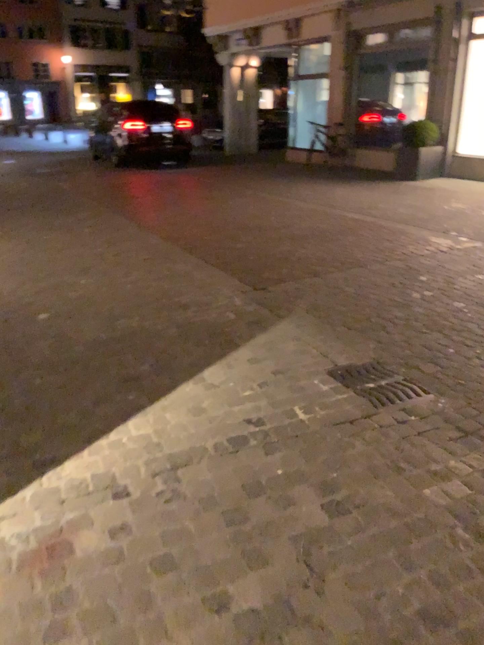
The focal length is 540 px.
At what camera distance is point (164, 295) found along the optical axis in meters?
4.30

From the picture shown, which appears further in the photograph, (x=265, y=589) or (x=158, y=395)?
(x=158, y=395)

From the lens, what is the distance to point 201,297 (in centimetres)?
424

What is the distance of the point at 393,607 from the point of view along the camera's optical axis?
5.07 ft

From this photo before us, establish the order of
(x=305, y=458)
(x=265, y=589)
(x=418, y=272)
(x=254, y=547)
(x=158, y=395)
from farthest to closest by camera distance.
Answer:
(x=418, y=272) > (x=158, y=395) > (x=305, y=458) > (x=254, y=547) > (x=265, y=589)

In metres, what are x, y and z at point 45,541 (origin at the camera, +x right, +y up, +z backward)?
(-0.65, -0.75, -1.79)

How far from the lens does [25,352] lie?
10.7 ft

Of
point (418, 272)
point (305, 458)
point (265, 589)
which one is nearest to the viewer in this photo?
point (265, 589)

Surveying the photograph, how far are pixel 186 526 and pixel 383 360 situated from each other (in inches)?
67.1

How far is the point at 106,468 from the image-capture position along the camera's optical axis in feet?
7.09

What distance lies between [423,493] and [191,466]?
899 mm

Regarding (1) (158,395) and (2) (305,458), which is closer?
(2) (305,458)

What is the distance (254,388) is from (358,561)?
1235mm

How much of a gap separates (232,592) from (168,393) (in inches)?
51.2

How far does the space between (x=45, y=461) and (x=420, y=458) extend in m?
1.54

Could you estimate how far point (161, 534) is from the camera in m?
1.82

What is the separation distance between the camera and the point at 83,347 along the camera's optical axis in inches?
131

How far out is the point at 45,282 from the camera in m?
4.63

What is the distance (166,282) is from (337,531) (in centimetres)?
311

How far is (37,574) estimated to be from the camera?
1.66 m

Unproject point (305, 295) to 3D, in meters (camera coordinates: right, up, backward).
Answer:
(0.50, 0.16, -4.23)

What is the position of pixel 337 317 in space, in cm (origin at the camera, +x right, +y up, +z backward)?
(68, -1, -377)
